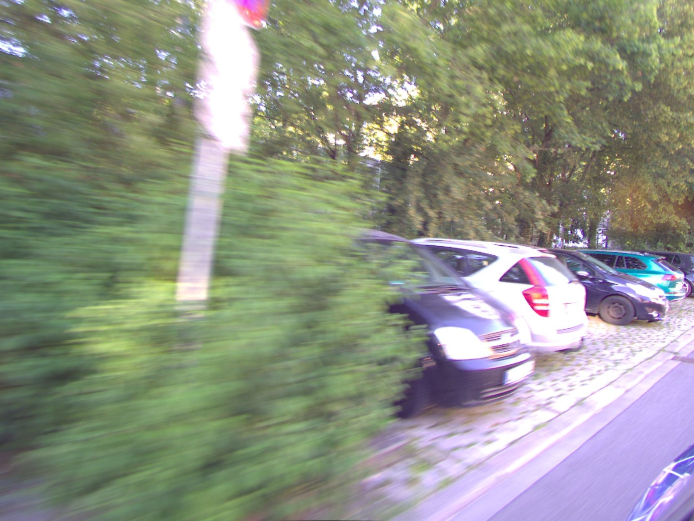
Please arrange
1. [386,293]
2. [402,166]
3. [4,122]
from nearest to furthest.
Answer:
1. [386,293]
2. [4,122]
3. [402,166]

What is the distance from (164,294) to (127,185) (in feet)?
8.46

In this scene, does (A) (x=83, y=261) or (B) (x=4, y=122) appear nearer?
(A) (x=83, y=261)

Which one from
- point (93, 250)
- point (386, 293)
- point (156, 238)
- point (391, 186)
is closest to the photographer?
point (156, 238)

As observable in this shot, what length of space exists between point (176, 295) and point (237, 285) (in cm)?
78

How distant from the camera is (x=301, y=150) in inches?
131

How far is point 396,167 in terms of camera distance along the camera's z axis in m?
10.1

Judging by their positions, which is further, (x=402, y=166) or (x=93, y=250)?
(x=402, y=166)

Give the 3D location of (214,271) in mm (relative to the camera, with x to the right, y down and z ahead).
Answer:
(-791, 61, 2550)

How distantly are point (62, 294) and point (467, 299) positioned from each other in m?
3.26

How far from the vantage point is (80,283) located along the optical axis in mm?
2790

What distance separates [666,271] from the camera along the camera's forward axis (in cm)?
1084

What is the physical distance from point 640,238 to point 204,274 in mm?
26493

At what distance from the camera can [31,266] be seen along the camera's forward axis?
107 inches

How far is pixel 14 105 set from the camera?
3.35 meters

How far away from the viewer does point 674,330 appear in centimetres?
885

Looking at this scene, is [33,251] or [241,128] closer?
[241,128]

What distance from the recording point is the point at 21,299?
257 centimetres

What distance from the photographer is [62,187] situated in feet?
12.0

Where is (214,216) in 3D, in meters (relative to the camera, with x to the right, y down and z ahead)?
(-0.88, -0.28, 2.81)

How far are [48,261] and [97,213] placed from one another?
77 centimetres

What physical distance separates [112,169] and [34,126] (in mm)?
796

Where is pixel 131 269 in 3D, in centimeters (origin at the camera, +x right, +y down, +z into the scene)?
(-131, 5, 257)
